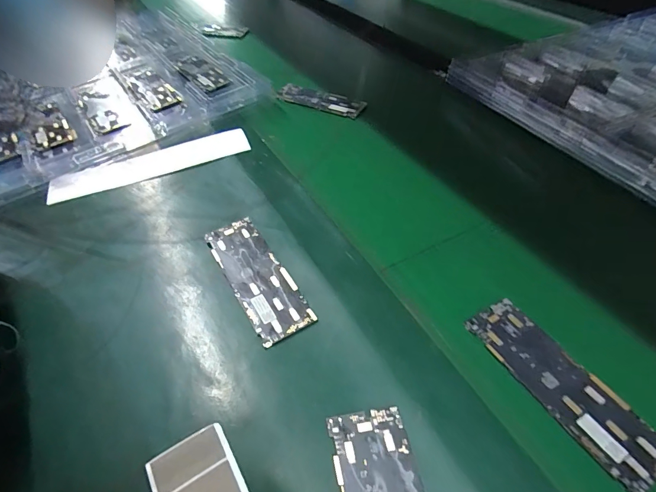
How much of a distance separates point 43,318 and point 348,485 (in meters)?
0.248

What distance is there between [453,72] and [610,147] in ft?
0.751

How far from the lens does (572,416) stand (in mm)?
243

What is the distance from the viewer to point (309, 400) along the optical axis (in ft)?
0.778

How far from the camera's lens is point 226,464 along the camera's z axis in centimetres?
21.2

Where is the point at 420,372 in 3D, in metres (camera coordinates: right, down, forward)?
(0.060, 0.084, 0.254)

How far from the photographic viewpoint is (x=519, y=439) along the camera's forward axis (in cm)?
22.9

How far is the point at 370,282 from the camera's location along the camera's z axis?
11.99 inches

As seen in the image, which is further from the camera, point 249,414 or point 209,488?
point 249,414

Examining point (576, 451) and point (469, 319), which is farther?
point (469, 319)

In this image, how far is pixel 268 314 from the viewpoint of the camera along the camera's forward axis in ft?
0.911

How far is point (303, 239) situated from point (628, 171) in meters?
0.310

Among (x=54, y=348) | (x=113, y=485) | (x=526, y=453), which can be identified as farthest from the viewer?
(x=54, y=348)

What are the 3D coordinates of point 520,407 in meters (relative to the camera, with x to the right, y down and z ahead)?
(0.119, 0.101, 0.244)

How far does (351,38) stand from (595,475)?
2.480 feet

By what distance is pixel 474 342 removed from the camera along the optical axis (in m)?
0.275

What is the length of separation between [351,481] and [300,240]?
0.614ft

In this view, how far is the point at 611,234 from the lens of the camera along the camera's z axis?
1.335ft

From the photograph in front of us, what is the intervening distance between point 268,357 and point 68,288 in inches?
7.05

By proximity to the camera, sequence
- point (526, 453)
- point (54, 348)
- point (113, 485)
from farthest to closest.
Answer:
point (54, 348) > point (526, 453) > point (113, 485)

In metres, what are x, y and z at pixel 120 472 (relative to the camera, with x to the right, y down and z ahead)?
(-0.120, 0.131, 0.207)

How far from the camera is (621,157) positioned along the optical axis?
14.82 inches

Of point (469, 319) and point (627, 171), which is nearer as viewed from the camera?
point (469, 319)
